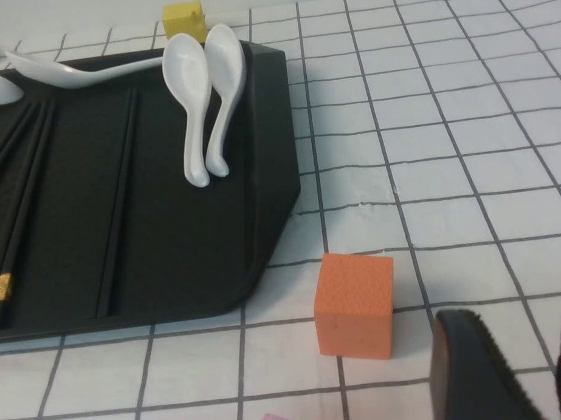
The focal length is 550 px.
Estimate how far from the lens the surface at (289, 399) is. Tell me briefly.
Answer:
26 centimeters from the camera.
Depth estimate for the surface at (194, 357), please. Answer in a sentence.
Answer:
That's 29 centimeters.
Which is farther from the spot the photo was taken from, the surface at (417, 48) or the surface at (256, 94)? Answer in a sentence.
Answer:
The surface at (417, 48) is the more distant one.
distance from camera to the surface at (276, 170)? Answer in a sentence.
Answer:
I'd say 34 centimeters.
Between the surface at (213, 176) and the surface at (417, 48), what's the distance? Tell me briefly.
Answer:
Estimated: 24 centimeters.
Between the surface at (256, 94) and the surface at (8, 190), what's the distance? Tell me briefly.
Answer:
Estimated: 19 centimeters.
